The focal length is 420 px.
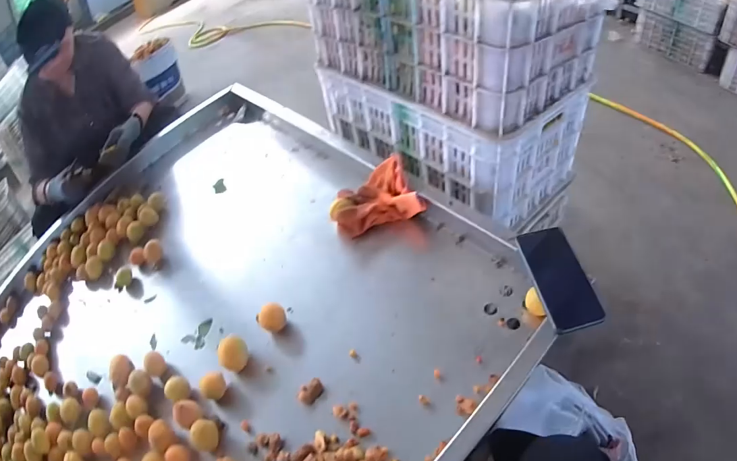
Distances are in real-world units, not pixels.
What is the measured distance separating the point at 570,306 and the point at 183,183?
2.630 ft

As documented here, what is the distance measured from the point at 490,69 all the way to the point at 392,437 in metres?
0.493

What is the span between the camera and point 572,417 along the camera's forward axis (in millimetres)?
659

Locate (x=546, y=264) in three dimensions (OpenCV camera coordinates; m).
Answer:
(0.234, 0.044, 0.513)

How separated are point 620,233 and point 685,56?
4.365 feet

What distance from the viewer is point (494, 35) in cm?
47.4

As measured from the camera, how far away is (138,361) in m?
0.593

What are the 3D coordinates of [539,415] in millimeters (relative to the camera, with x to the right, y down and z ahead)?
(301, 343, 663)

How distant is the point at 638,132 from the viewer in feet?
4.245

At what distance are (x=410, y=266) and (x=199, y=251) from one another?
1.281ft

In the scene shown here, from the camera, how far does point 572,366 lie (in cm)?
84.9

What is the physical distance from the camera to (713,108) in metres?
1.299

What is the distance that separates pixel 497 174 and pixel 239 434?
1.781 ft

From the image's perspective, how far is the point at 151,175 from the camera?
0.903m

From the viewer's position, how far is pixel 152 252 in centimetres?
72.2

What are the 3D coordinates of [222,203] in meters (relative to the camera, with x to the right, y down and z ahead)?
(-0.292, -0.056, 0.790)

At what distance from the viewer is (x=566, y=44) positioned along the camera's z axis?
54.6cm
